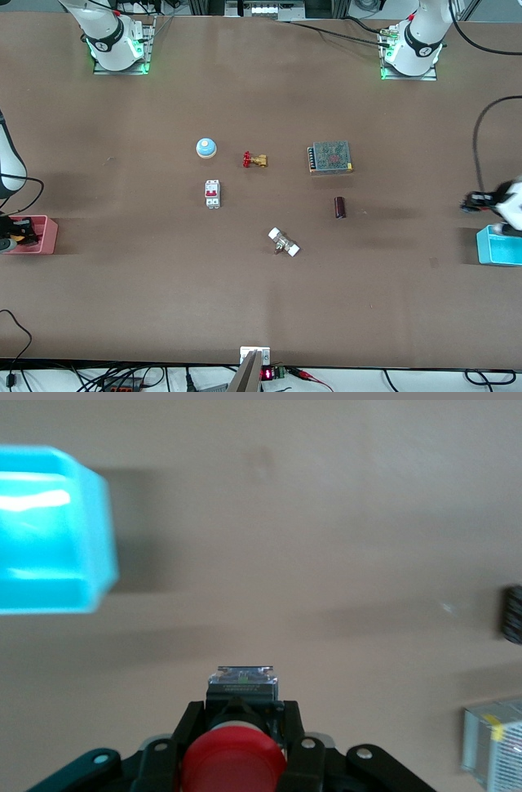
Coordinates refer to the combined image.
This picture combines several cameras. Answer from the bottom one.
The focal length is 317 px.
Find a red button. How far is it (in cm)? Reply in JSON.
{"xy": [234, 759], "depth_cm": 10.6}
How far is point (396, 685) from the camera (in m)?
0.360
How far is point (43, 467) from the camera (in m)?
0.232
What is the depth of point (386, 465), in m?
0.292
